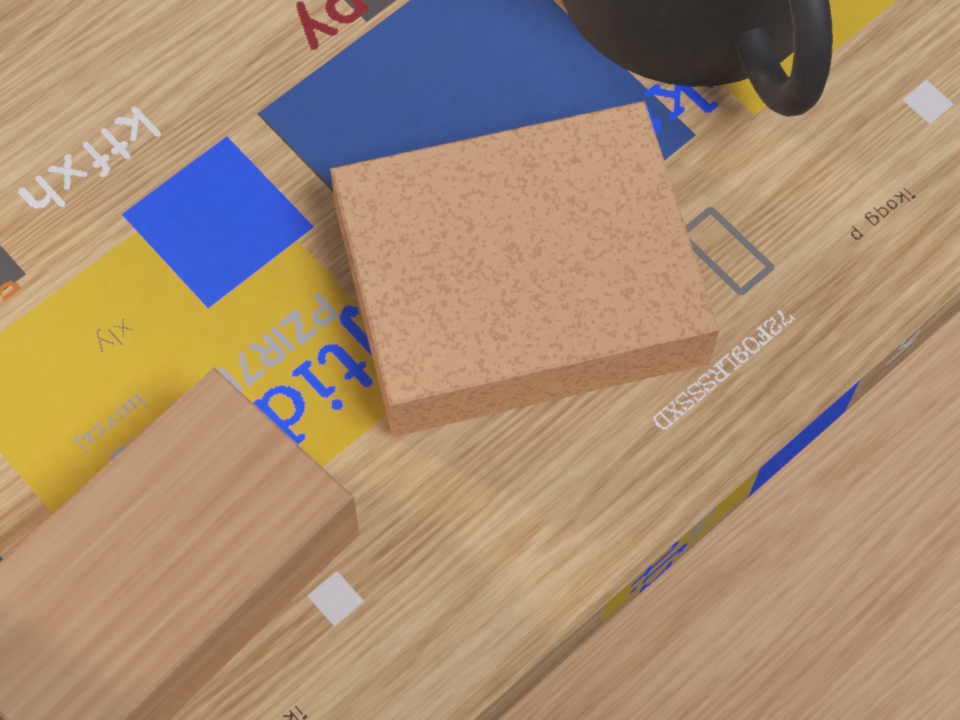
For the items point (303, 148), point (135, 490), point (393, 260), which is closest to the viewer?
point (135, 490)

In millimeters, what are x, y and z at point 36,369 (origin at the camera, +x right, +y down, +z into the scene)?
(-122, 3, 544)

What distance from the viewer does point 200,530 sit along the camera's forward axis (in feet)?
1.615

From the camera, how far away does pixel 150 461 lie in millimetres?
499

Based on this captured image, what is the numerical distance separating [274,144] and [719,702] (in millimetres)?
921

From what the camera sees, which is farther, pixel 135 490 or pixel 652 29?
pixel 652 29

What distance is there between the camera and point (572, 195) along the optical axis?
0.539 meters

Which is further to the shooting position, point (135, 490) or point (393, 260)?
point (393, 260)

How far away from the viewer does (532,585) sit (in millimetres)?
521

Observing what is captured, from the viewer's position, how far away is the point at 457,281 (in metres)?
0.529

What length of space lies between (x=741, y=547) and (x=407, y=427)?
0.954 meters

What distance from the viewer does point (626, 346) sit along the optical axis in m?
0.522

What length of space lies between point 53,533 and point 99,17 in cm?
17.5

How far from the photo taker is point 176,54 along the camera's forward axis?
58.4 centimetres

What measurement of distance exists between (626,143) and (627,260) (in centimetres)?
3.6

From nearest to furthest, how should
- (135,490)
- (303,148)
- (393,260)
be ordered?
(135,490) < (393,260) < (303,148)

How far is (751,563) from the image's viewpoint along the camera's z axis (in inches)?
57.10

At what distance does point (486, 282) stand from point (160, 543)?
11.1cm

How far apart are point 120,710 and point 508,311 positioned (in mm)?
144

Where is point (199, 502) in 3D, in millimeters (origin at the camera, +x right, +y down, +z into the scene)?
(-70, 36, 495)

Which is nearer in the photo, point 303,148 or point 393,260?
point 393,260

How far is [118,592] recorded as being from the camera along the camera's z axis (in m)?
0.486

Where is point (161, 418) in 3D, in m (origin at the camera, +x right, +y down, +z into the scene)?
(-0.081, 0.015, 0.504)
